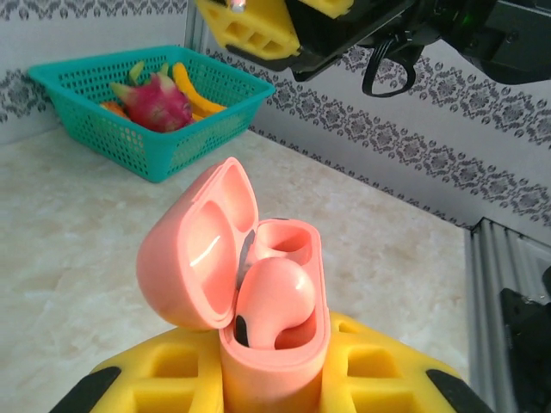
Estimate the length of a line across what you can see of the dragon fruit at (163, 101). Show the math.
Actual span ≈ 9.9 cm
Opposite edges: (126, 110), (186, 96)
Span in pixels = √((186 − 126)² + (110 − 96)²) = 62 px
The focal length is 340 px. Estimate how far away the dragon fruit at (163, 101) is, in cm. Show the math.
Depth = focal length × actual span / span in pixels = 340 × 9.9 / 62 = 54.3 cm
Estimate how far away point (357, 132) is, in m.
0.723
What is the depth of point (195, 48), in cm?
77.2
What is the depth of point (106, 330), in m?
0.329
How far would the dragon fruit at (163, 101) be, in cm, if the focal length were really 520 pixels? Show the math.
Depth = focal length × actual span / span in pixels = 520 × 9.9 / 62 = 83.0 cm
